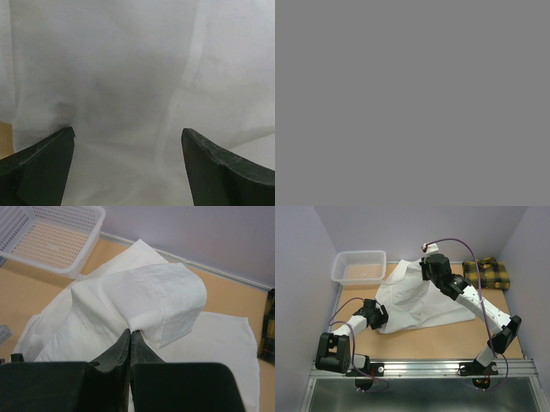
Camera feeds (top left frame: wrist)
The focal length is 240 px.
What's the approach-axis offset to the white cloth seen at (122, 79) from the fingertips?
2.1 cm
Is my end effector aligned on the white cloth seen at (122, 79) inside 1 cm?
No
